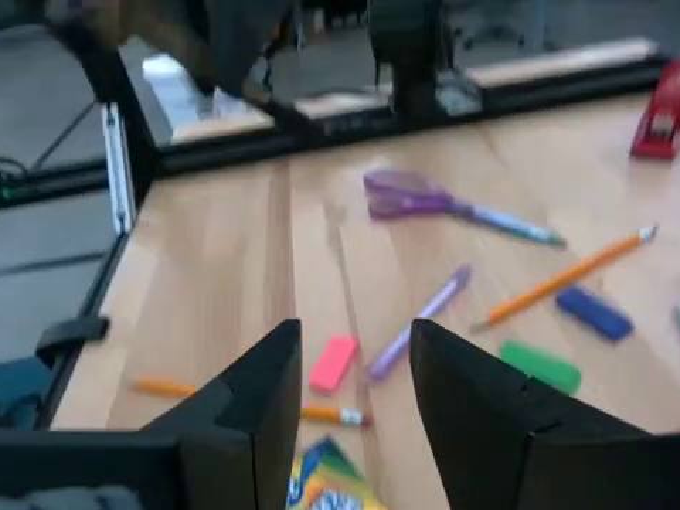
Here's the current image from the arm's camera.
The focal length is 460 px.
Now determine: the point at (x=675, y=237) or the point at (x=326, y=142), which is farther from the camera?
point at (x=326, y=142)

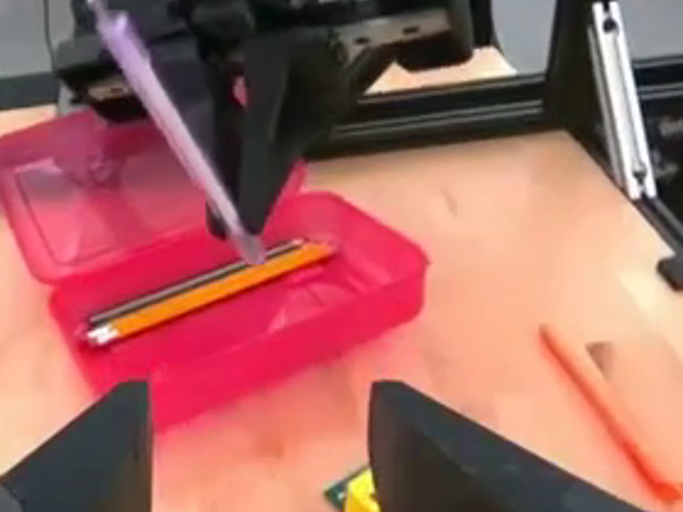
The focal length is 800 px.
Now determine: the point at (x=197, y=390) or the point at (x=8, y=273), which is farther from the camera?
point at (x=8, y=273)

